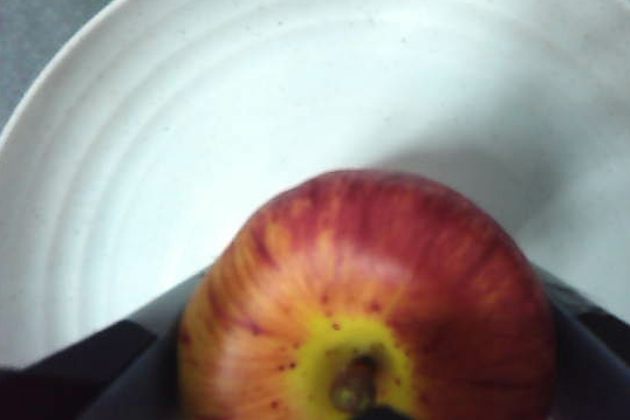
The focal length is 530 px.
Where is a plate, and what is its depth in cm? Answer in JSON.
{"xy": [442, 49], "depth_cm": 13.3}
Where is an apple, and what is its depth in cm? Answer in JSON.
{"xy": [369, 289], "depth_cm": 8.0}
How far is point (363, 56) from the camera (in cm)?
13.7
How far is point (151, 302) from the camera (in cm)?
10.4
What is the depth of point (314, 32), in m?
0.134
